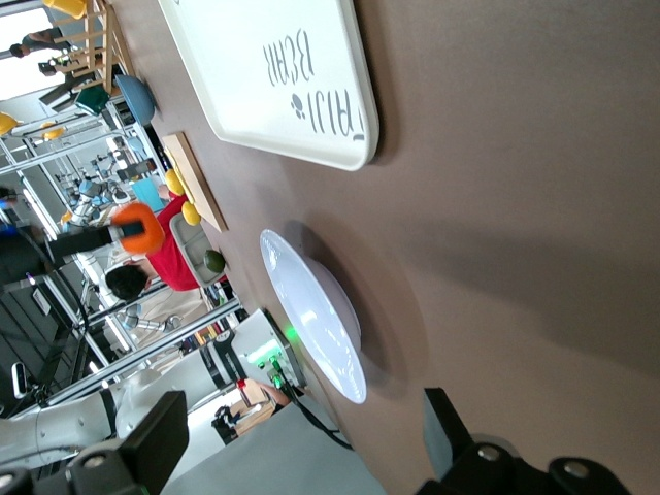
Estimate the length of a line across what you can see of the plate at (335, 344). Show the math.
True size ≈ 18.3 cm
Edges: (275, 232), (366, 394)
Size in pixels = √((366 − 275)² + (394 − 232)²) = 186 px
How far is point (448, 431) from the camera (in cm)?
11.6
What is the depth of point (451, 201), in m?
0.205
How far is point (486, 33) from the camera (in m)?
0.145
